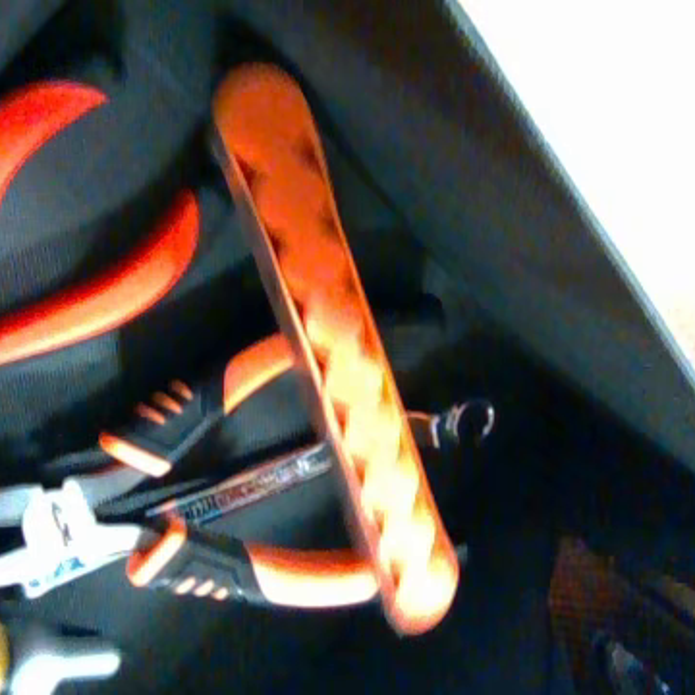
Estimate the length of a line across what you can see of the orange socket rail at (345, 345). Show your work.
Actual size ≈ 1.8 cm
Endpoints: (298, 360), (377, 335)
Size in pixels = √((377 − 298)² + (360 − 335)²) = 83 px
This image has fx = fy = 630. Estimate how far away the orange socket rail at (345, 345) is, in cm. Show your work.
Depth = focal length × actual size / size in pixels = 630 × 1.8 / 83 = 13.7 cm
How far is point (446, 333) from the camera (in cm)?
17.7
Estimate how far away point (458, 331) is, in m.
0.180
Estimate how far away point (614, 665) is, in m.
0.082
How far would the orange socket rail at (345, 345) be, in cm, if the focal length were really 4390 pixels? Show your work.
Depth = focal length × actual size / size in pixels = 4390 × 1.8 / 83 = 95.2 cm
